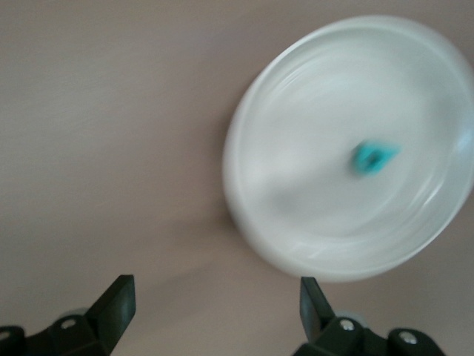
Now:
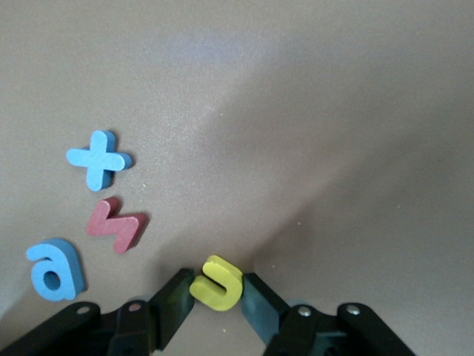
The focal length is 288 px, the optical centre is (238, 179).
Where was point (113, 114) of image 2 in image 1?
out of view
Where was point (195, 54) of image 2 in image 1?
out of view
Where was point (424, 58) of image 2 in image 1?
[49, 294]
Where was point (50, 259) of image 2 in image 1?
out of view
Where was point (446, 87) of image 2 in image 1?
[58, 308]
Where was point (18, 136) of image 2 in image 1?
out of view
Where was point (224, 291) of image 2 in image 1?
out of view
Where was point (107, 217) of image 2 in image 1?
out of view
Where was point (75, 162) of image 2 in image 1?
out of view
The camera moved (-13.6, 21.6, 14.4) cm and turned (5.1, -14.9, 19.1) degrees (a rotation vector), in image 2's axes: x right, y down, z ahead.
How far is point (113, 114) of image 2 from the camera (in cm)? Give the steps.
Same point in image 1: out of view, so can't triangulate
Depth by eye ≈ 14.5 cm
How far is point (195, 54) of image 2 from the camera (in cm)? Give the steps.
Same point in image 1: out of view, so can't triangulate
Depth by eye ≈ 13.6 cm
